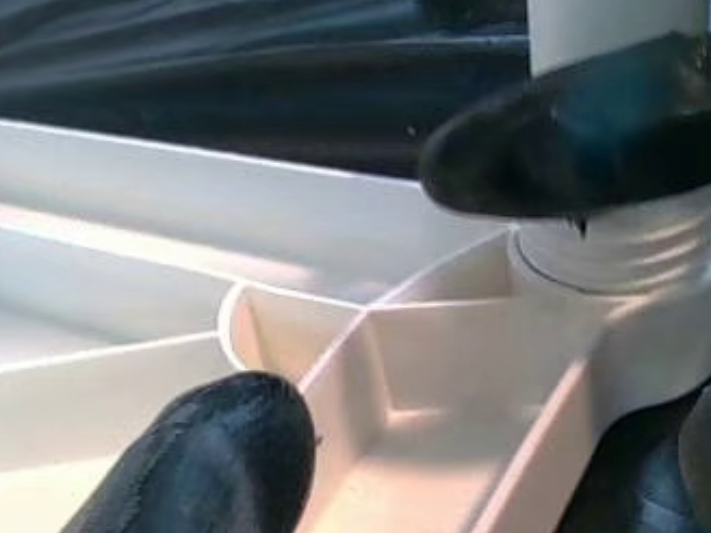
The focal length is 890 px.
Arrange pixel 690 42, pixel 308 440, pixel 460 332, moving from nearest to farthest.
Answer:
pixel 308 440, pixel 690 42, pixel 460 332

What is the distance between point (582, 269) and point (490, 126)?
4.0 centimetres

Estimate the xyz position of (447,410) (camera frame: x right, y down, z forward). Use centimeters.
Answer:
(2.2, 3.4, 20.2)

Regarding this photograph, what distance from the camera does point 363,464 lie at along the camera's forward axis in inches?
7.68

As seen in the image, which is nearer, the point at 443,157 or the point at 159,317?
the point at 443,157

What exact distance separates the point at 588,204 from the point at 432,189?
32mm

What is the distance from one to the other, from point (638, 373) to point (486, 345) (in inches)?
1.34

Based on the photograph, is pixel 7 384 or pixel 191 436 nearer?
pixel 191 436

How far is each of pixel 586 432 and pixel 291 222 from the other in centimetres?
10.9

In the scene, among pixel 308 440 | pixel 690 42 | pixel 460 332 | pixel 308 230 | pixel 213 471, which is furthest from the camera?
pixel 308 230

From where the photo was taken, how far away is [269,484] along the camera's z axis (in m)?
0.087

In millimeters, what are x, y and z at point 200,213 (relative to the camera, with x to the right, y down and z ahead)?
(-47, -16, 276)

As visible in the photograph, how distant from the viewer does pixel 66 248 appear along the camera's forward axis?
249 mm

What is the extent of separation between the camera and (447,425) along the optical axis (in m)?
0.200

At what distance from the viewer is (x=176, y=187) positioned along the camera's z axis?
276 millimetres

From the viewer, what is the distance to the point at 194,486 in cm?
7.4

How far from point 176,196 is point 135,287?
0.047 metres

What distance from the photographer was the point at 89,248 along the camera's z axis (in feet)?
0.798

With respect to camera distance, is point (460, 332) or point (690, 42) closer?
point (690, 42)

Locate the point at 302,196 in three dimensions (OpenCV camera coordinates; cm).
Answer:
(-1.4, -1.9, 24.7)

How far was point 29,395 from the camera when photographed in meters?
0.211

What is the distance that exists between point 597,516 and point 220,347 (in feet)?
0.296

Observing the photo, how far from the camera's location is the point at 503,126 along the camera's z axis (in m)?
0.160
